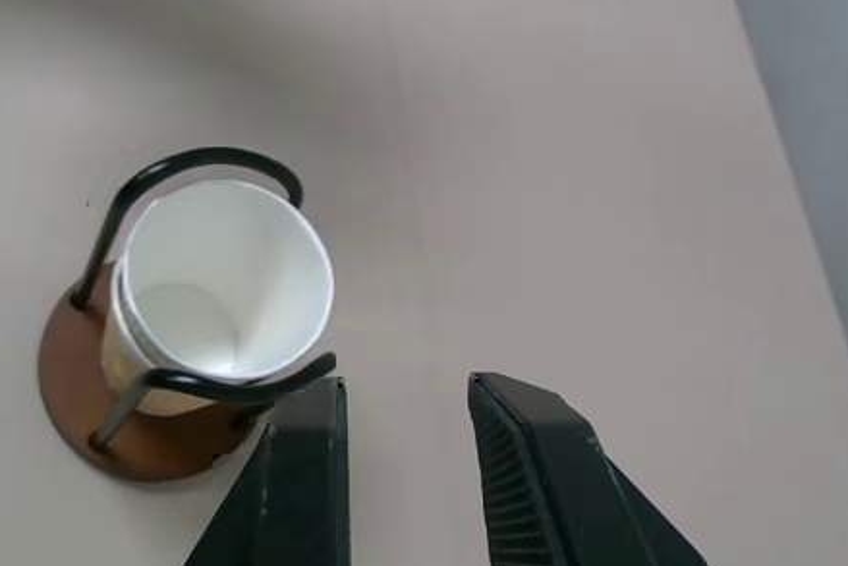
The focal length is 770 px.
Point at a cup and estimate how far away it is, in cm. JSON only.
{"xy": [223, 288], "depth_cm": 33.6}
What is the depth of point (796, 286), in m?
0.593
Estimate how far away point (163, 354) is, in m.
0.249
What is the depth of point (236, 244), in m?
0.308
